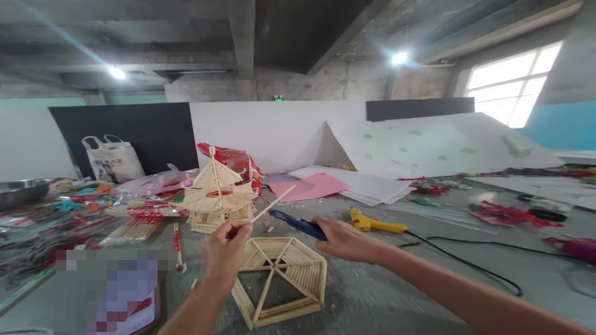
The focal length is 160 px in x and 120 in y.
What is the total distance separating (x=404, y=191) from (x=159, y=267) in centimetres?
85.0

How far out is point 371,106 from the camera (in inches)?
46.94

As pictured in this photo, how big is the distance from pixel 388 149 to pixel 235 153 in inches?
34.88

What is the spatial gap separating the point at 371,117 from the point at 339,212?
3.255ft

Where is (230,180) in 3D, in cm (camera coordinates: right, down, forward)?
(-17.9, 4.5, 40.1)

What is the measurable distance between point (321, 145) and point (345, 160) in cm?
19.6

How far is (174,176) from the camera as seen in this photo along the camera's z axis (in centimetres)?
73.8

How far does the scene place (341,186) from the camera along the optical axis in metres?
0.723

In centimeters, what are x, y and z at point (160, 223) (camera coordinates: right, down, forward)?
(-40.7, 22.2, 41.0)

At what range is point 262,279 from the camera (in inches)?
11.01

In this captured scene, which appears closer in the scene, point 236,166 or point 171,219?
point 171,219

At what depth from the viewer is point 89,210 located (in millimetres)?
446

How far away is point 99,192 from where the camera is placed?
573 millimetres

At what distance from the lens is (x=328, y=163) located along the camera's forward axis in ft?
3.709

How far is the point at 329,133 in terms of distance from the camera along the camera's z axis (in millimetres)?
1104

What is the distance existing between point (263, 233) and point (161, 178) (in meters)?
0.615

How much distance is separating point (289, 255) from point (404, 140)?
113.1 centimetres

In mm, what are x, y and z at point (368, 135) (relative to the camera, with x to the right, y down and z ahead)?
(416, -263, 1113)

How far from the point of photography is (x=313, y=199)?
0.636m
